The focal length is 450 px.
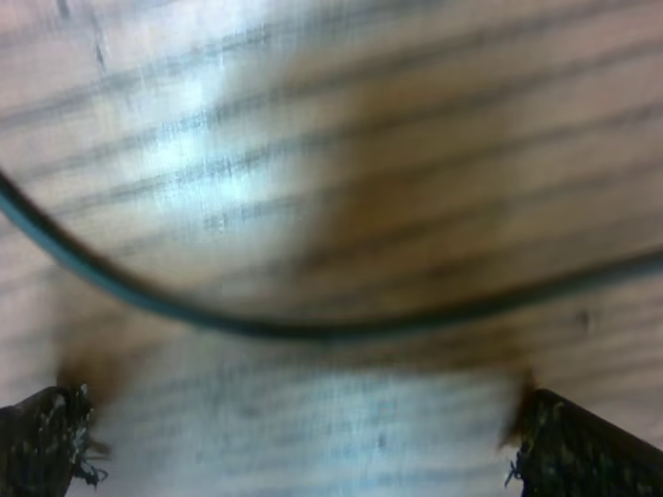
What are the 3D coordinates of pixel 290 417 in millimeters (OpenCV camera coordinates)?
(-9, 38, 99)

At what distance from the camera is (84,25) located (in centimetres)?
7.5

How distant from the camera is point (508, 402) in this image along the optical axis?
10.0 centimetres

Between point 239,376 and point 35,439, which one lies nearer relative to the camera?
point 35,439

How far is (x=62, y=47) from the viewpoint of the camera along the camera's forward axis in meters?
0.076

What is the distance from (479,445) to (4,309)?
0.108 m

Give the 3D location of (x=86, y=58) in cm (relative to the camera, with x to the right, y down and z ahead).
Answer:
(-4.3, -3.4, 7.6)

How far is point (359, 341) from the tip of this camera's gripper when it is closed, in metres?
0.019

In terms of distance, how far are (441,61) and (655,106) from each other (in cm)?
4.0

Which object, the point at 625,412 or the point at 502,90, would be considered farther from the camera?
the point at 625,412

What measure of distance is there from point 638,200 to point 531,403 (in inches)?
1.80

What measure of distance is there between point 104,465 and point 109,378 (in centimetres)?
2.4

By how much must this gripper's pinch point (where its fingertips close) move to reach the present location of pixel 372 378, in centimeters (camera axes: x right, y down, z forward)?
(1.4, -0.6, 0.3)

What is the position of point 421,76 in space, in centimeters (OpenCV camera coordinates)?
(1.6, -3.1, 8.0)

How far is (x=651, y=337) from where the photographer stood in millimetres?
97

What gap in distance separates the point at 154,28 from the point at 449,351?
0.277ft

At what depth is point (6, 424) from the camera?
6.9 centimetres

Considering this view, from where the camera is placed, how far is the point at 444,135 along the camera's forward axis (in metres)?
0.083

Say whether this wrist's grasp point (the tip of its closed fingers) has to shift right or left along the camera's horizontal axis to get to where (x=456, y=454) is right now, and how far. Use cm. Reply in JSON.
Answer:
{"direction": "right", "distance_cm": 3.4}

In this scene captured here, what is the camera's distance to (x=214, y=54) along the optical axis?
0.077 meters

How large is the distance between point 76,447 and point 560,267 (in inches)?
4.12

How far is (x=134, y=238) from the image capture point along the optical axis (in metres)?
0.086

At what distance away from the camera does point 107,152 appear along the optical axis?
81 millimetres
